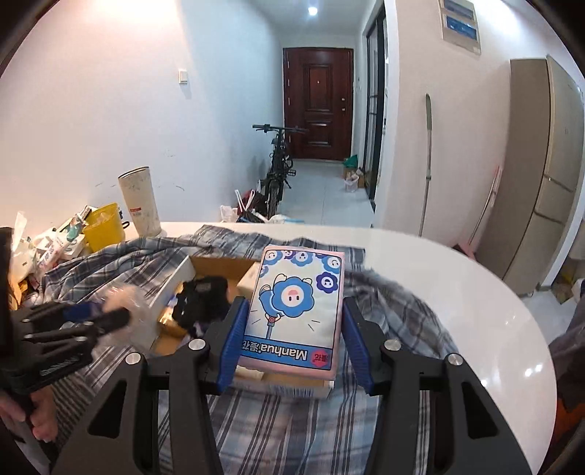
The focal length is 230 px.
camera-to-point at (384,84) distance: 1.71 m
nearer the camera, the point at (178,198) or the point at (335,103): the point at (178,198)
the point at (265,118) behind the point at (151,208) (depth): 2.15 m
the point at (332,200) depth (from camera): 2.45 m
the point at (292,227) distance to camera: 0.50 m
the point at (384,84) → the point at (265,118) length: 1.56 m
